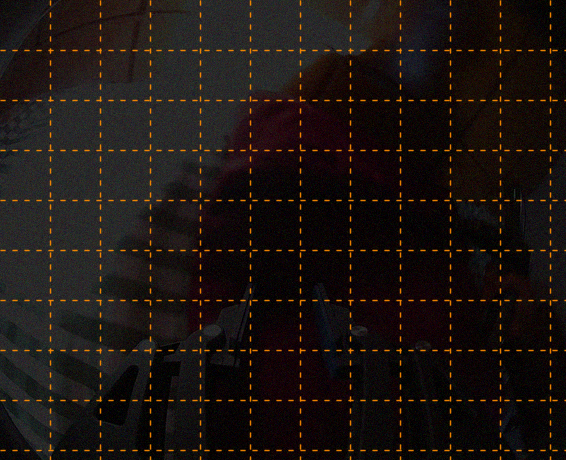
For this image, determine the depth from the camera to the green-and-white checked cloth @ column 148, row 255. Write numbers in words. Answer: Fourteen centimetres
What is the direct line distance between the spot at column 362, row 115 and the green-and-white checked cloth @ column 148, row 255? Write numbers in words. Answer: Forty-three centimetres
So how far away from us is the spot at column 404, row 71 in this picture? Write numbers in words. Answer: Twenty-seven centimetres
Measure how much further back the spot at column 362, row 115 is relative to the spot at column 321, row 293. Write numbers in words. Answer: Twenty-six centimetres
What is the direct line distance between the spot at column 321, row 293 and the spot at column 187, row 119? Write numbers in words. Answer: Twenty-nine centimetres
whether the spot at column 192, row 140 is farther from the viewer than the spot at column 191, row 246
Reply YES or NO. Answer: YES
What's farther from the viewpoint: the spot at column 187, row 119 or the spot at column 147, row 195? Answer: The spot at column 187, row 119
